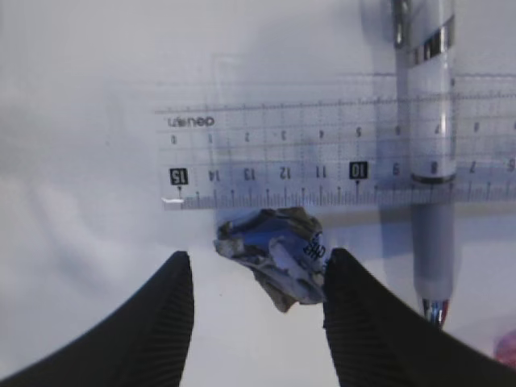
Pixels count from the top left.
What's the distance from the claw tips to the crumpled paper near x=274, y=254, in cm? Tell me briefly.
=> The crumpled paper near x=274, y=254 lies roughly 0.7 centimeters from the fingertips.
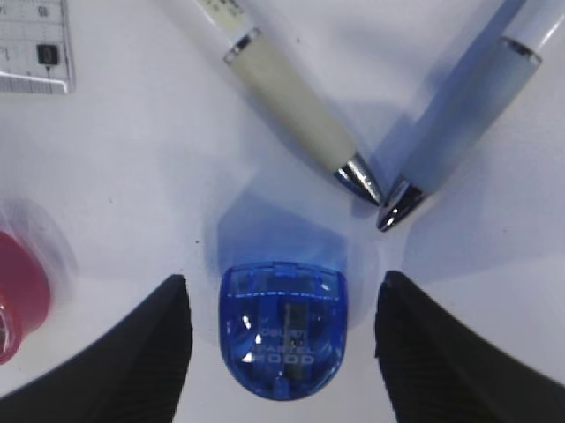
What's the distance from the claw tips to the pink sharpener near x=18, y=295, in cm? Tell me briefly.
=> The pink sharpener near x=18, y=295 lies roughly 7.7 centimeters from the fingertips.
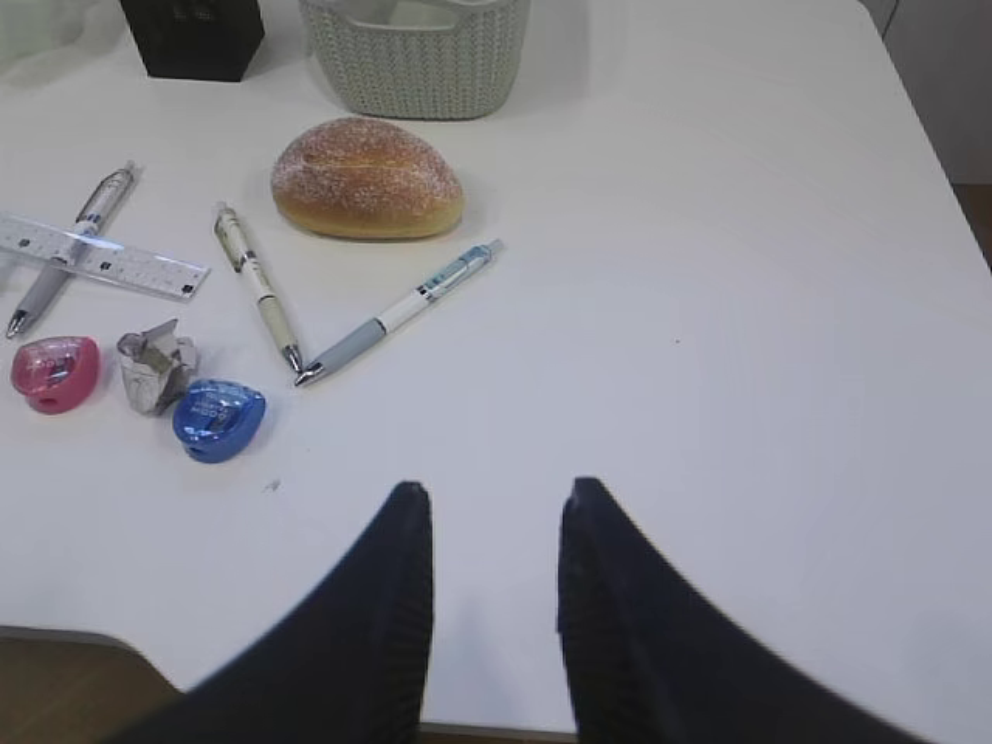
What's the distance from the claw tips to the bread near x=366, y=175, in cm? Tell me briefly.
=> The bread near x=366, y=175 lies roughly 33.0 centimeters from the fingertips.
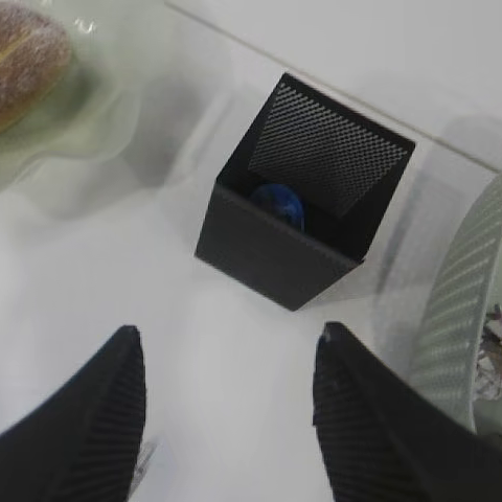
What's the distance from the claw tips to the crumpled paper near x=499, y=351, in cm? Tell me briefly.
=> The crumpled paper near x=499, y=351 lies roughly 24.0 centimeters from the fingertips.
